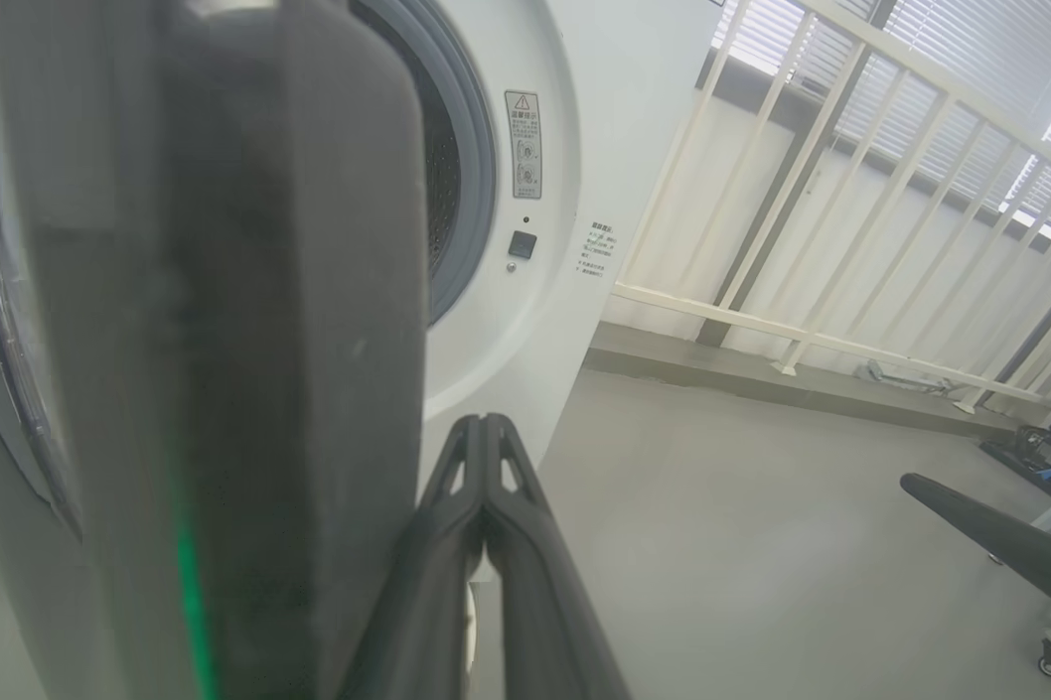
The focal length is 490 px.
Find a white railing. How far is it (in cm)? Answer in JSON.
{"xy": [961, 265], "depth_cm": 157.1}
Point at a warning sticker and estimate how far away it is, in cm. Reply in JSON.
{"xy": [520, 101], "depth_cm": 37.8}
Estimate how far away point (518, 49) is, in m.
0.357
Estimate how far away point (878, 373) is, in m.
1.817
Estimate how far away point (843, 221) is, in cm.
144.8
